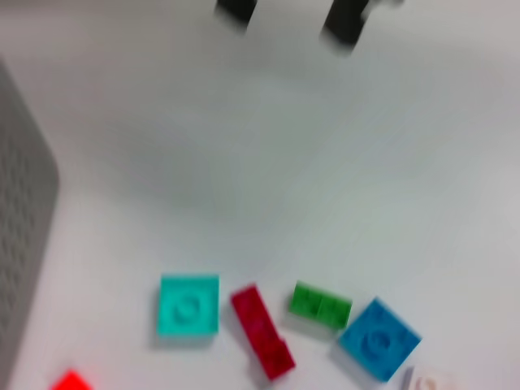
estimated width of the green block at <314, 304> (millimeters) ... 16
